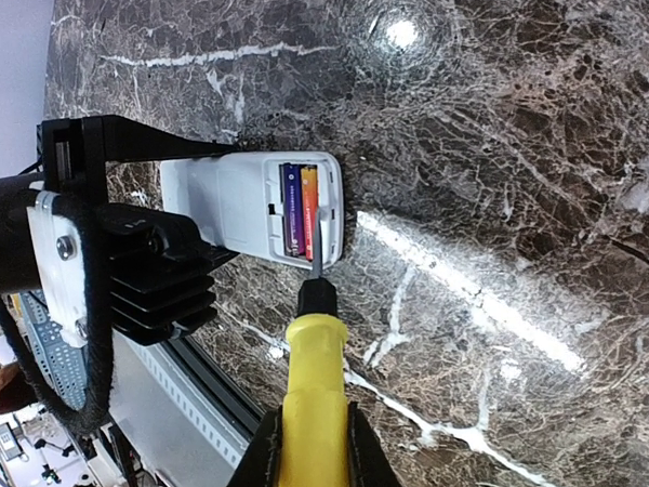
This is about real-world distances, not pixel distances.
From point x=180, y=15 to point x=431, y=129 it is 19.0 centimetres.
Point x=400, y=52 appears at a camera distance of 13.3 centimetres.
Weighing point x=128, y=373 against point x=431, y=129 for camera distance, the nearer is point x=431, y=129.
